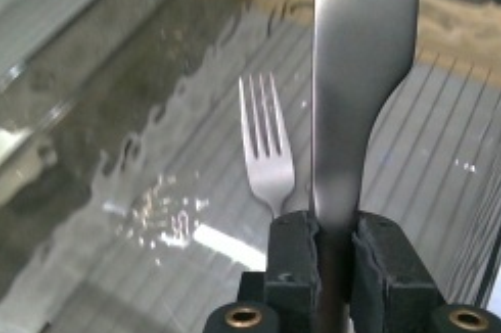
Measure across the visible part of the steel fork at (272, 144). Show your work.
Physical size ≈ 2.5 cm
Opposite edges: (243, 149), (289, 142)
Size in pixels = √((289 − 243)² + (149 − 142)²) = 47 px
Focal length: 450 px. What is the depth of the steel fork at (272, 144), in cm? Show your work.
Distance = focal length × physical size ÷ size in pixels = 450 × 2.5 ÷ 47 = 23.9 cm
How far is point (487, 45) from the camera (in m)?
0.25
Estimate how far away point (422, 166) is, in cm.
22.4
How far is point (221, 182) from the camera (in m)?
0.23
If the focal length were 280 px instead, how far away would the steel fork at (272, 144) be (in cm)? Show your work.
Distance = focal length × physical size ÷ size in pixels = 280 × 2.5 ÷ 47 = 14.9 cm
